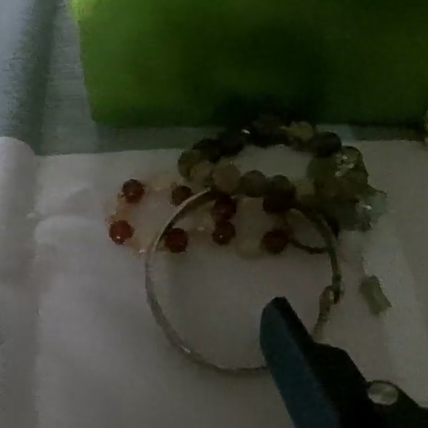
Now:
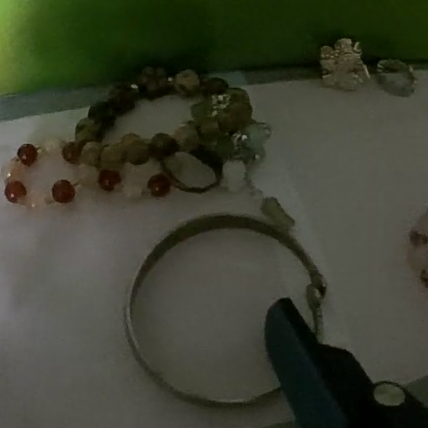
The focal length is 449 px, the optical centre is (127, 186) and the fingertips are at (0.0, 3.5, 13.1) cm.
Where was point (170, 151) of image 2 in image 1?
[287, 206]
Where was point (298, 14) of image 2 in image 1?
[399, 68]
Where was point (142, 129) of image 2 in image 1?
[252, 175]
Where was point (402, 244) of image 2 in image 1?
out of view
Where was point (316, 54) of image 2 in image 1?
[421, 116]
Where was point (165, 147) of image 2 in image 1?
[280, 198]
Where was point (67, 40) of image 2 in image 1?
[170, 71]
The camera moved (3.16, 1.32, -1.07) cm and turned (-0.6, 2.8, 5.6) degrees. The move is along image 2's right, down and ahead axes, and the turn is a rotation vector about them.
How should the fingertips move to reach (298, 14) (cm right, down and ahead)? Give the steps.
Match in image 1: (399, 68)
Lens distortion: too large to triangulate
Estimated depth ≈ 16.0 cm
Right of the camera ≈ 6.8 cm
Down from the camera ≈ -6.9 cm
From the fingertips = (right, down, depth) − fingertips = (6.8, -6.9, 16.0) − (0.0, 3.5, 13.1) = (6.8, -10.4, 2.9) cm
Is that point where the fingertips would close? no
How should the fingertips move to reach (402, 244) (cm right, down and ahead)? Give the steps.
Match in image 1: out of view, so can't triangulate
Estimated depth ≈ 12.8 cm
Right of the camera ≈ 9.2 cm
Down from the camera ≈ 1.9 cm
From the fingertips = (right, down, depth) − fingertips = (9.2, 1.9, 12.8) − (0.0, 3.5, 13.1) = (9.2, -1.6, -0.3) cm
Is that point where the fingertips would close? no
